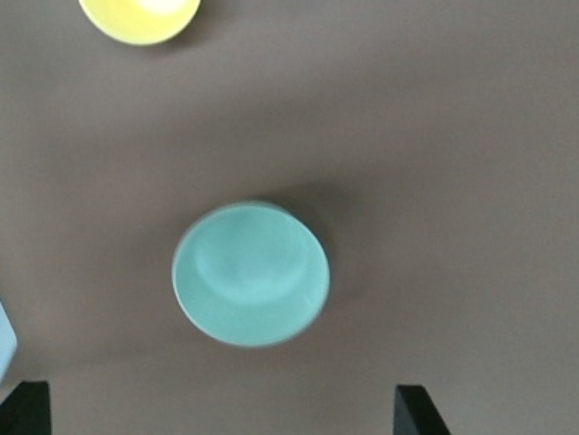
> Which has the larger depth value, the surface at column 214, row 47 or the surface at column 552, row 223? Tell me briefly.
the surface at column 552, row 223
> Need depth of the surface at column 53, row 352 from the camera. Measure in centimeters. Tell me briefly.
It's about 53.2 cm away.
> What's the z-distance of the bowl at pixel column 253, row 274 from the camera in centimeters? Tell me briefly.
Around 51.0 cm.
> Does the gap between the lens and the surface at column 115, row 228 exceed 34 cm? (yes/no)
Yes
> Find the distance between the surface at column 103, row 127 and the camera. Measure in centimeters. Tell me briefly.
44.8 cm or so.
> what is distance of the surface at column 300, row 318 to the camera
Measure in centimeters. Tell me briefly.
The camera is 50.4 cm from the surface at column 300, row 318.
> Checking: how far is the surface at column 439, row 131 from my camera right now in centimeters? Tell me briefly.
Roughly 46.5 cm from the viewpoint.
